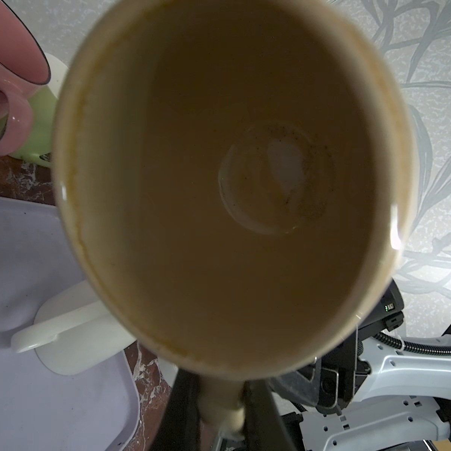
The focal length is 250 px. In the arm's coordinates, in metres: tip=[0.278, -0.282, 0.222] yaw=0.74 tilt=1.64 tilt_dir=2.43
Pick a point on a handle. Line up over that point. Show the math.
Handle: at (220, 406)
Spot straight below the gripper: left of the image
Gap right in the image ≈ -0.013 m (measured parallel to the ground, though from here the point appears right of the landing spot)
Gap up in the image ≈ -0.023 m
Image right, in the arm's axes = (cos(yaw), sin(yaw)) = (cos(0.74), sin(0.74)) = (0.738, 0.674)
Image up, in the arm's axes = (-sin(yaw), cos(yaw)) = (-0.674, 0.738)
Move = gap right × image right + gap up × image up = -0.013 × (0.738, 0.674) + (-0.023) × (-0.674, 0.738) = (0.006, -0.026) m
Goal = tip + move = (0.278, -0.282) + (0.006, -0.026) = (0.284, -0.308) m
Length of the move = √(0.006² + (-0.026)²) = 0.027 m
Lined up to begin with (within 0.02 m)? 0.027 ≥ 0.02, so no
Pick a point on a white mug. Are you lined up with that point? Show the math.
White mug: at (74, 335)
Spot straight below the gripper: left of the image
Gap right in the image ≈ 0.004 m
Gap up in the image ≈ 0.119 m
Image right, in the arm's axes = (cos(yaw), sin(yaw)) = (cos(0.74), sin(0.74)) = (0.738, 0.674)
Image up, in the arm's axes = (-sin(yaw), cos(yaw)) = (-0.674, 0.738)
Move = gap right × image right + gap up × image up = 0.004 × (0.738, 0.674) + 0.119 × (-0.674, 0.738) = (-0.077, 0.091) m
Goal = tip + move = (0.278, -0.282) + (-0.077, 0.091) = (0.201, -0.191) m
Length of the move = √((-0.077)² + 0.091²) = 0.119 m
Lined up (within 0.02 m)? 0.119 ≥ 0.02, so no
